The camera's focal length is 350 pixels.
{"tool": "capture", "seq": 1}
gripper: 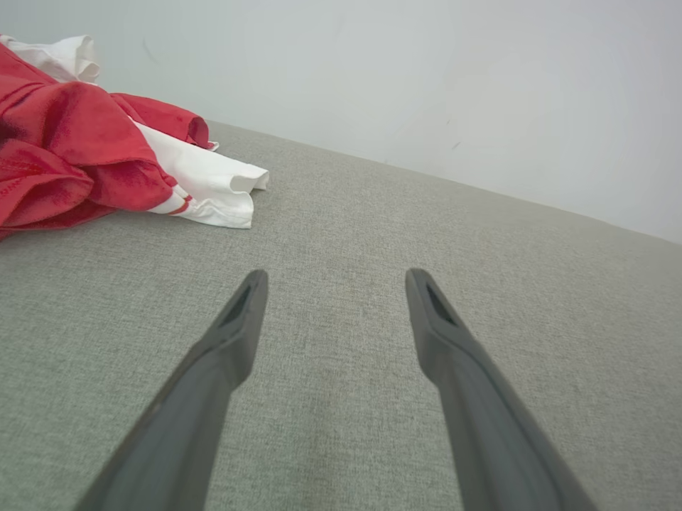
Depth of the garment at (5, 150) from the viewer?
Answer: Approximately 180 millimeters.
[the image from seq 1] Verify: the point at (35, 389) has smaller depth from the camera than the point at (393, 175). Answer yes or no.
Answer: yes
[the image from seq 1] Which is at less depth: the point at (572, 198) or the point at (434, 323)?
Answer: The point at (434, 323), I think.
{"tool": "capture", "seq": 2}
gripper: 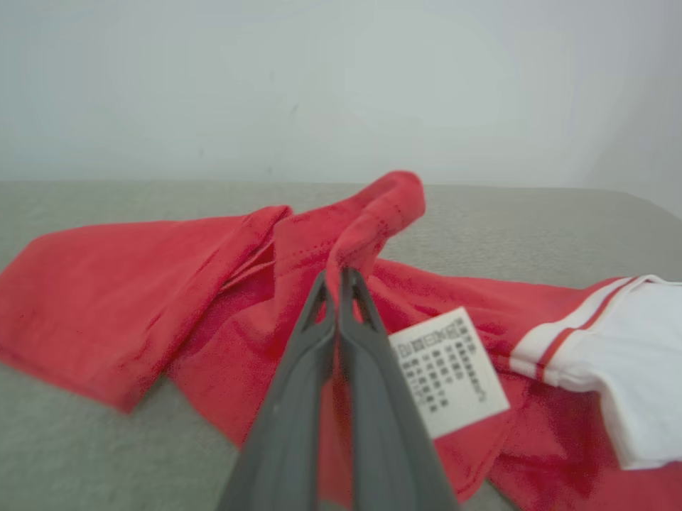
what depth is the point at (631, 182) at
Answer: I'd estimate 731 millimeters.
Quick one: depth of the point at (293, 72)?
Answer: Somewhere near 434 millimeters.
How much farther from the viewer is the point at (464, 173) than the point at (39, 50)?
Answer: Close to 259 millimeters.
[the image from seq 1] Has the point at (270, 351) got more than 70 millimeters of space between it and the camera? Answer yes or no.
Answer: yes
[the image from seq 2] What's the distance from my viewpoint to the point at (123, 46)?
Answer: Roughly 368 millimeters from the viewpoint.
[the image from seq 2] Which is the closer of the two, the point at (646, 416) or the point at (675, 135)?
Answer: Looks like the point at (646, 416).
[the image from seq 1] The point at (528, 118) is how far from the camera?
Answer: Somewhere near 639 millimeters.
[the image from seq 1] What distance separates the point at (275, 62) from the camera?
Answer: Maybe 604 millimeters.
